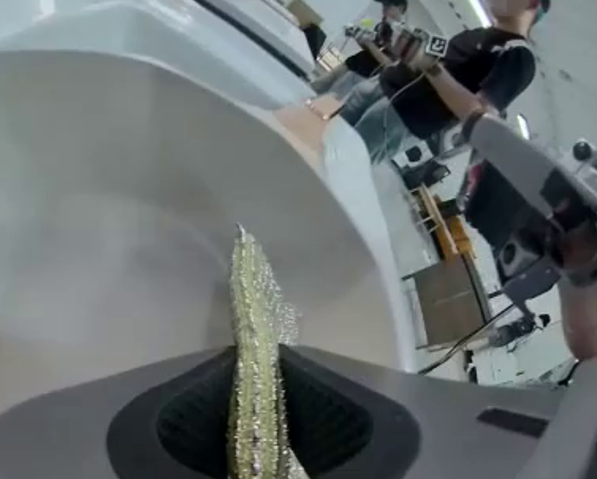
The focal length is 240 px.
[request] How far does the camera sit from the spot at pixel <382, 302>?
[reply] Looks like 168 mm.
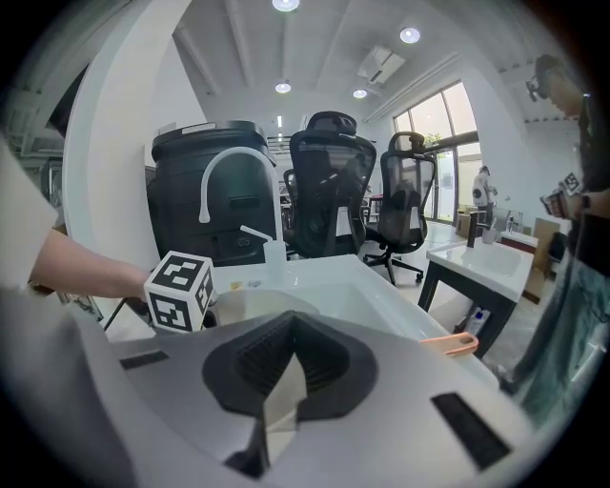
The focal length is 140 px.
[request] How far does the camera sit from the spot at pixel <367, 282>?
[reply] Looks like 334 mm.
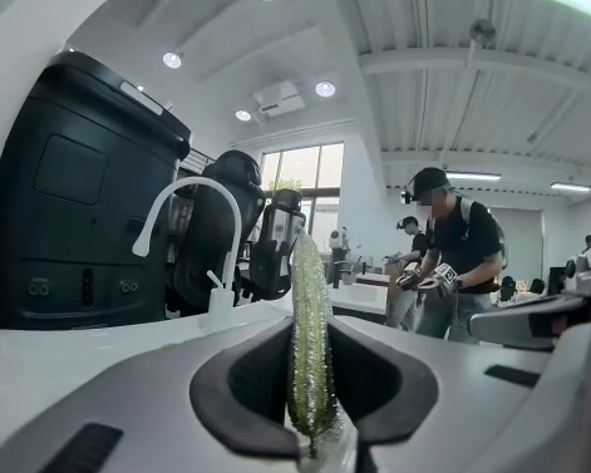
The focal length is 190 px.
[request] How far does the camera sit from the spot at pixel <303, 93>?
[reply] Looks like 4171 mm.
